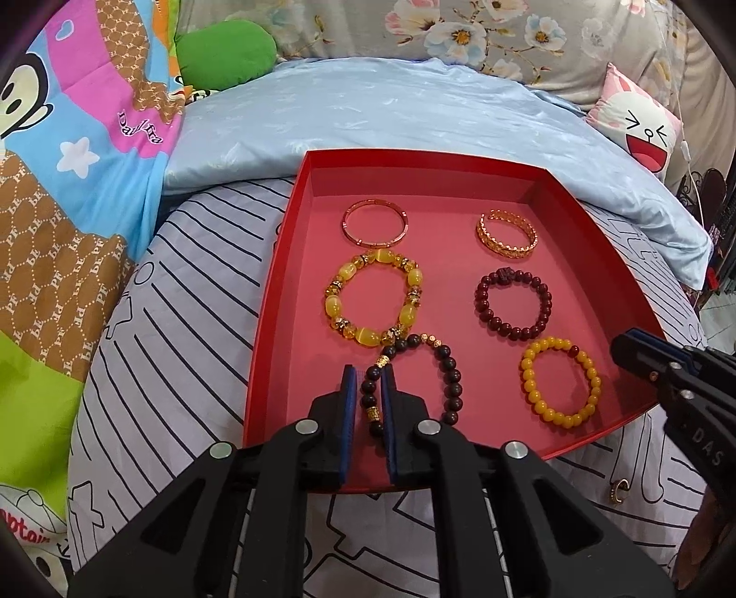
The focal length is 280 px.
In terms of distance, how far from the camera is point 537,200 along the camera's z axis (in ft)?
0.82

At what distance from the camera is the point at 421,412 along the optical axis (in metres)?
0.09

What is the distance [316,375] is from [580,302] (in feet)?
0.68

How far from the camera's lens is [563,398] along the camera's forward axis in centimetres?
13.8

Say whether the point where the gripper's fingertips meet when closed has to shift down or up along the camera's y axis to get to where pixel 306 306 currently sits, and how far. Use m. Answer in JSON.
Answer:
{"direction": "up", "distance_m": 0.030}

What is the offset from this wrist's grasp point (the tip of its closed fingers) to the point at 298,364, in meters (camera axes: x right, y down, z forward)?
(-0.039, 0.002, 0.023)

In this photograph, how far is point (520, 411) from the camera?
13.6cm

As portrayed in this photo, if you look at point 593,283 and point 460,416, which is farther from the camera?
point 593,283

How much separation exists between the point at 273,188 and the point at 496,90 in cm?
75.8

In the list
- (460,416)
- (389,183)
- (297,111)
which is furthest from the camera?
(297,111)

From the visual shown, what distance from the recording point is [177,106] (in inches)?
12.94

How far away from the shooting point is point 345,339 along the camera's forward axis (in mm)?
164

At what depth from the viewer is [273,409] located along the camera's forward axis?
116 mm

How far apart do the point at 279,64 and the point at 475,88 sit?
62.7cm

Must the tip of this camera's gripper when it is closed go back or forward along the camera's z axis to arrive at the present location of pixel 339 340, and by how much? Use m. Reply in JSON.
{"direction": "forward", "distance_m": 0.033}

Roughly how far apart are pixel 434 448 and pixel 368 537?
0.08 m

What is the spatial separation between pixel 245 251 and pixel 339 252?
7.7 cm

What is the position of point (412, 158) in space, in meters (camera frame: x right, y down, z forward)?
(0.039, -0.125, 0.227)

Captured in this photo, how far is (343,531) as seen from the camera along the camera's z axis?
3.96 inches

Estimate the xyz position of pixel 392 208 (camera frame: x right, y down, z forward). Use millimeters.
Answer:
(21, -80, 242)

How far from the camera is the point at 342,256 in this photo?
0.672 feet

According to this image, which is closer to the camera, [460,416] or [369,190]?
[460,416]

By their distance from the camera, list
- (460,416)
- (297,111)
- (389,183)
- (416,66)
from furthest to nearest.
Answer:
(416,66) → (297,111) → (389,183) → (460,416)

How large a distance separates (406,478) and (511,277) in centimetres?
17.1

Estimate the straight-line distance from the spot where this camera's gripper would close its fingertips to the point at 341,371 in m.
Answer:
0.03

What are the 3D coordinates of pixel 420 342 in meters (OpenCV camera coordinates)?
(0.030, 0.025, 0.161)
